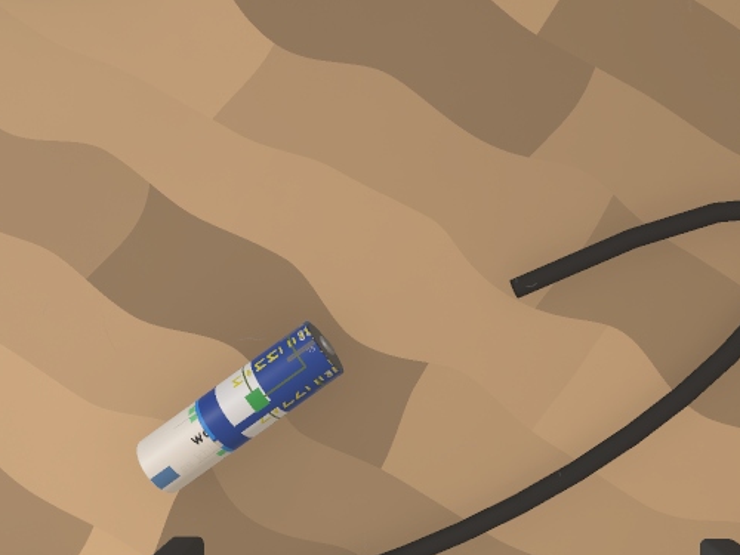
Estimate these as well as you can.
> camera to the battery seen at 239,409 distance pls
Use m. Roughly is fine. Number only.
0.20
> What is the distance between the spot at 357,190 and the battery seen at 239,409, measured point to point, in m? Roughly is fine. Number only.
0.08
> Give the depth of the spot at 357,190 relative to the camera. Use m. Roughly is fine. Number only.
0.22
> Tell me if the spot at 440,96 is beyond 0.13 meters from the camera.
yes
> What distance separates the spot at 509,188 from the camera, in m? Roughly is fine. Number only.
0.22
